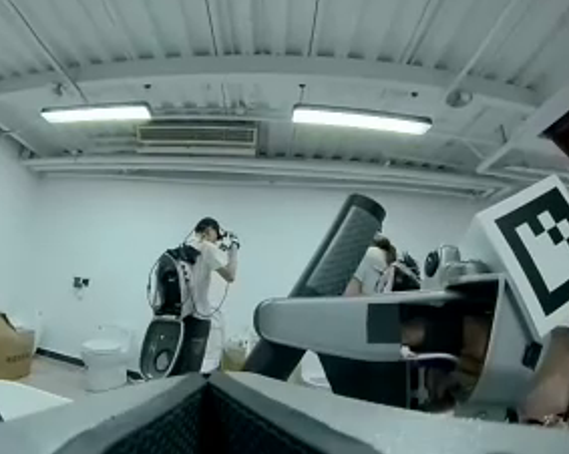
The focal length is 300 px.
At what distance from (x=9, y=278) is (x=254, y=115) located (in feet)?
12.38

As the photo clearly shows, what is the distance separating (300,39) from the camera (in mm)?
2169

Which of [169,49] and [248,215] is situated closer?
[169,49]

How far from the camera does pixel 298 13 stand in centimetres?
192.9

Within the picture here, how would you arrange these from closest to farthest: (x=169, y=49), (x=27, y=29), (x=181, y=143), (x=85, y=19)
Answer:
(x=27, y=29) → (x=85, y=19) → (x=169, y=49) → (x=181, y=143)

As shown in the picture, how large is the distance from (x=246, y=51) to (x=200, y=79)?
441 mm

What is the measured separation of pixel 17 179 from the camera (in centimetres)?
301.9

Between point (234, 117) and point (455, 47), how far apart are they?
201.1cm

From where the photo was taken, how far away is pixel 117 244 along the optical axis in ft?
10.96

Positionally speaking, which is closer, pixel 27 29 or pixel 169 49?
pixel 27 29

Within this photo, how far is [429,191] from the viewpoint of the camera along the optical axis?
3.98m

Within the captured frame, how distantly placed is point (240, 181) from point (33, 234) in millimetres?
2966

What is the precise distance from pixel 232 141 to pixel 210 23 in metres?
1.33

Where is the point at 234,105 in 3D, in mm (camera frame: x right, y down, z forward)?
(-471, -1240, 2929)

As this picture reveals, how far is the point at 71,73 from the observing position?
2122mm

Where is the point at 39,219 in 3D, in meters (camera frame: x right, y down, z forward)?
(-3.314, -0.098, 3.260)

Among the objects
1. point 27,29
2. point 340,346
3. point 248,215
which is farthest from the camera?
point 248,215

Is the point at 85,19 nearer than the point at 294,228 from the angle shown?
Yes

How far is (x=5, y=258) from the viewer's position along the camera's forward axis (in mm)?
2848

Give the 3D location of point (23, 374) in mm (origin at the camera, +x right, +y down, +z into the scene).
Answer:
(-2426, 1491, 2042)

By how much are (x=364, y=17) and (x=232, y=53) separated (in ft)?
3.47

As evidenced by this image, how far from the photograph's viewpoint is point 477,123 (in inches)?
119.76

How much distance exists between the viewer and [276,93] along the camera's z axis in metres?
2.77
